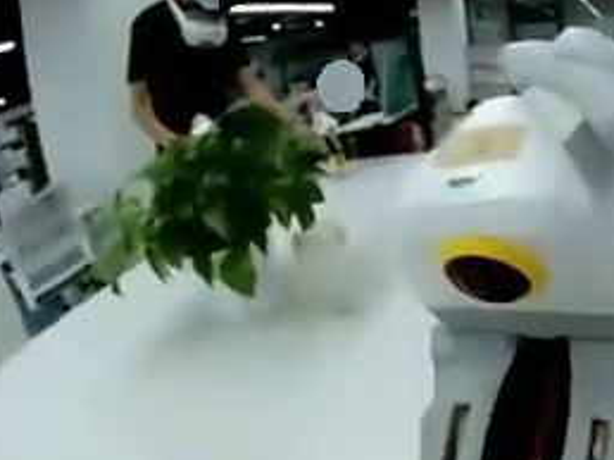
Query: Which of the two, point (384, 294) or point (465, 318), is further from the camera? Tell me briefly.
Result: Farther: point (384, 294)
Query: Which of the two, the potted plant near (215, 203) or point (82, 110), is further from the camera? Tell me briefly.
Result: Farther: point (82, 110)
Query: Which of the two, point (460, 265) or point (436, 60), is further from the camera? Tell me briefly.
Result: Farther: point (436, 60)
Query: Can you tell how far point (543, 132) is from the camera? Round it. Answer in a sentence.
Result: The depth is 11 centimeters.
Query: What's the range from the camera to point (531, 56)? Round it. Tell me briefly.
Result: Roughly 11 centimeters from the viewpoint.
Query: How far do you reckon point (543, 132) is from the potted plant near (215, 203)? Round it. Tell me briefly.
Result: Around 61 centimeters.
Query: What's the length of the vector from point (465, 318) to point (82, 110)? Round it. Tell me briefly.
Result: Looks like 384 centimeters.
